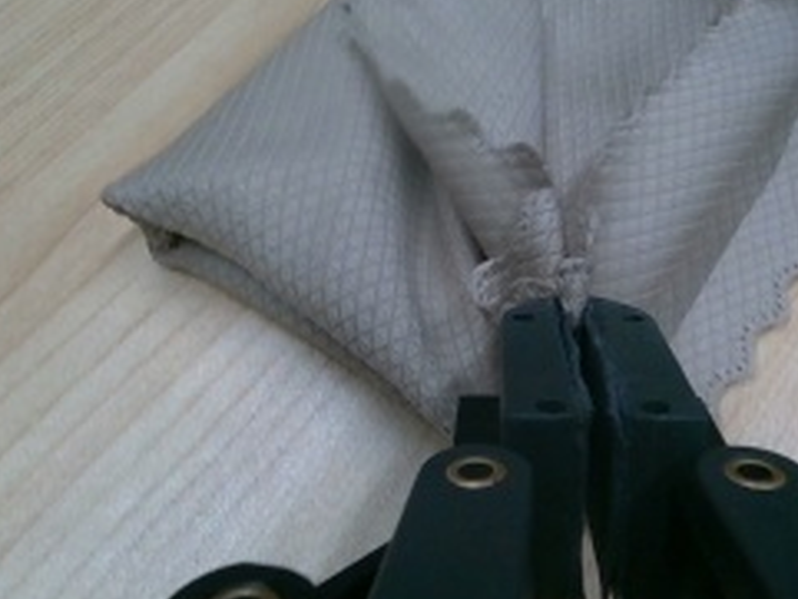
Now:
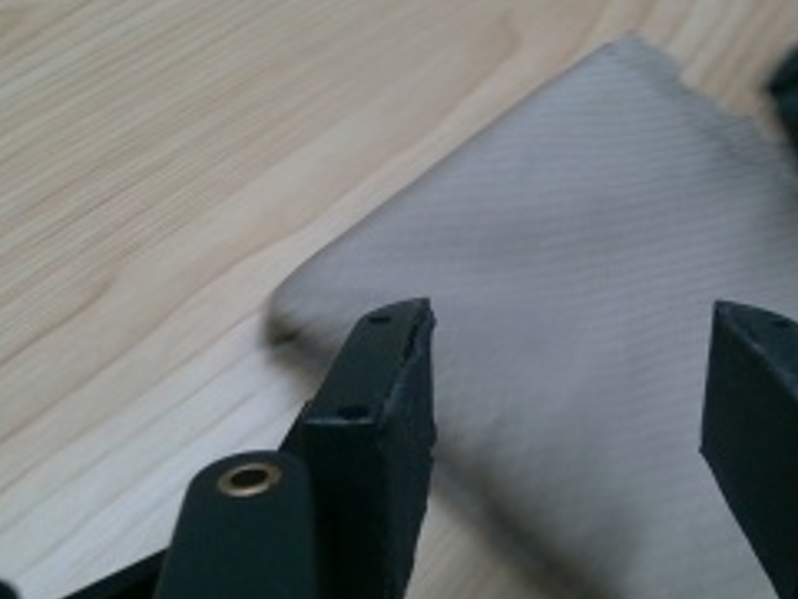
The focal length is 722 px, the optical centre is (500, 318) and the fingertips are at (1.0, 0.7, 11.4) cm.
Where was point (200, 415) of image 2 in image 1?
[102, 337]
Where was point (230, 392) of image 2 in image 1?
[131, 308]
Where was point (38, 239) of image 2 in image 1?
out of view
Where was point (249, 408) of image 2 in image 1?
[154, 322]
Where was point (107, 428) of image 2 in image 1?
[7, 366]
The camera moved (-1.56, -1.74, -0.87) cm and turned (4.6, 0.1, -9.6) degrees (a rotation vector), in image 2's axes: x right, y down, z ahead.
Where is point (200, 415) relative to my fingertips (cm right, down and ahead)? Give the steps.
Same point in image 1: (102, 337)
Lens distortion: small
Corrected for the turn = (102, 337) rotated by (-4.6, -0.1, 9.6) degrees = (97, 328)
Shift in x = 97 - 200 = -103 px
Pixels from centre = 97 - 500 = -403 px
Depth = (focal length * move right - pixels from centre * move ahead) / shift = (722 * (-1.56) - (-403) * (-0.87)) / (-103) = (-1126.32 - 350.61) / (-103) = -1476.93 / (-103) = 14.3 cm
Right of the camera = (x - centre x) * depth / focal length = (200 - 500) * 14.3 / 722 = -5.9 cm
Down from the camera = (y - centre y) * depth / focal length = (415 - 318) * 14.3 / 722 = 1.9 cm
Offset = (right, down, depth) - fingertips = (-5.9, 1.9, 14.3) - (1.0, 0.7, 11.4) = (-6.9, 1.2, 2.9) cm
Between the fingers? no
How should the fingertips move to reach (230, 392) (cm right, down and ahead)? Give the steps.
Same point in image 1: (131, 308)
Lens distortion: small
Corrected for the turn = (131, 308) rotated by (-4.6, -0.1, 9.6) degrees = (132, 304)
Shift in x = 132 - 230 = -98 px
Pixels from centre = 132 - 500 = -368 px
Depth = (focal length * move right - pixels from centre * move ahead) / shift = (722 * (-1.56) - (-368) * (-0.87)) / (-98) = (-1126.32 - 320.16) / (-98) = -1446.48 / (-98) = 14.8 cm
Right of the camera = (x - centre x) * depth / focal length = (230 - 500) * 14.8 / 722 = -5.5 cm
Down from the camera = (y - centre y) * depth / focal length = (392 - 318) * 14.8 / 722 = 1.5 cm
Offset = (right, down, depth) - fingertips = (-5.5, 1.5, 14.8) - (1.0, 0.7, 11.4) = (-6.5, 0.8, 3.4) cm
Between the fingers? no
